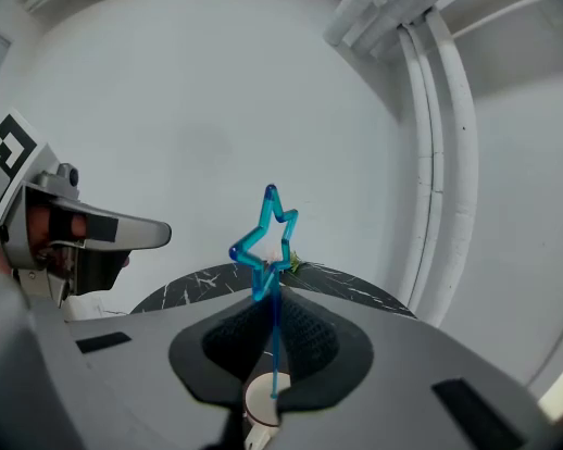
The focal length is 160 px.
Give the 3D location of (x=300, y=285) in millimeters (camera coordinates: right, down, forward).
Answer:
(74, 236, 631)

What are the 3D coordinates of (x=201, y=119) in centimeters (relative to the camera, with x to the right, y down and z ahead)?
(-37.1, -48.3, 61.6)

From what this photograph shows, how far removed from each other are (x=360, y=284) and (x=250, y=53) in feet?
4.048

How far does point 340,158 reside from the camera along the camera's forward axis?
817 mm

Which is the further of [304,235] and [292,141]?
[304,235]

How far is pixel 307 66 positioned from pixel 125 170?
1100 mm

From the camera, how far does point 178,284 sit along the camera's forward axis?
1.801ft

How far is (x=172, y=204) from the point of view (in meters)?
0.670

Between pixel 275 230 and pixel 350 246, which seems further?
pixel 350 246

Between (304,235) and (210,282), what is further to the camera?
(304,235)

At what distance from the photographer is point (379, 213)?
0.952m

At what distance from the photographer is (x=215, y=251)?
2.515ft

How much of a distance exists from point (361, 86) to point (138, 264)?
163.8cm

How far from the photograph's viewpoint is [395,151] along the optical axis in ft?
2.947

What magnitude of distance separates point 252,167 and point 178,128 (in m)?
0.402

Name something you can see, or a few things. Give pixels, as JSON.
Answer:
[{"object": "star stick", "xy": [267, 236]}, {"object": "cup", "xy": [257, 401]}]

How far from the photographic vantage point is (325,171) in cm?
81.2

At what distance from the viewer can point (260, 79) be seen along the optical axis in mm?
632
